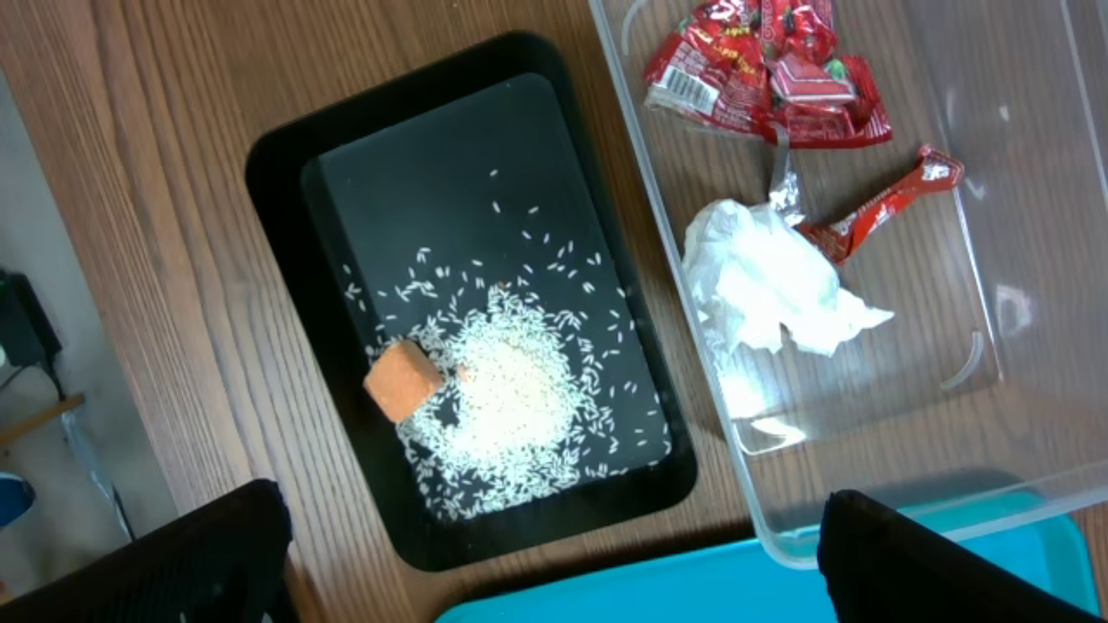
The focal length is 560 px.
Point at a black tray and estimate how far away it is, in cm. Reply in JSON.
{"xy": [374, 187], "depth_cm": 33.9}
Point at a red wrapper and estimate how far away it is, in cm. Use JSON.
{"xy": [937, 173], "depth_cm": 29.7}
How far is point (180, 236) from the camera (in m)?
0.357
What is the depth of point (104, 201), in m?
0.358
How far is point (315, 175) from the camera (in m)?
0.340
